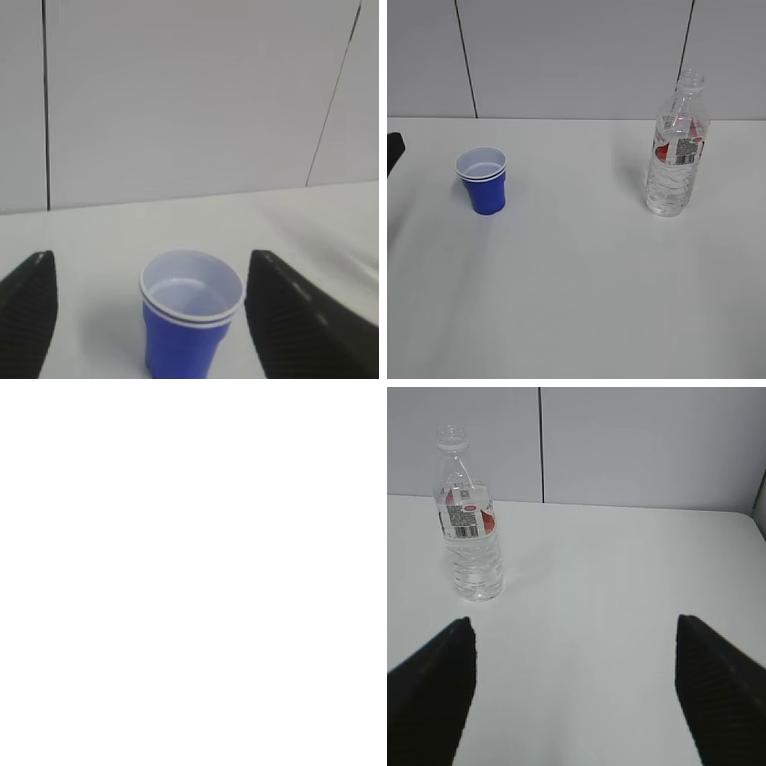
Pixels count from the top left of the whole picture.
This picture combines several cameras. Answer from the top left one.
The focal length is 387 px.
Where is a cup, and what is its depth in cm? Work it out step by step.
Location: (188, 322)
Opposite edges: (143, 314), (234, 314)
Apparent size = 234 - 143 = 91 px
Actual size ≈ 6.0 cm
Distance = focal length · actual size / apparent size = 387 · 6.0 / 91 = 25.5 cm
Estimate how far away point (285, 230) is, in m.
0.501
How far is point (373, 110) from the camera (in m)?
0.591
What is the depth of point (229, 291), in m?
0.285
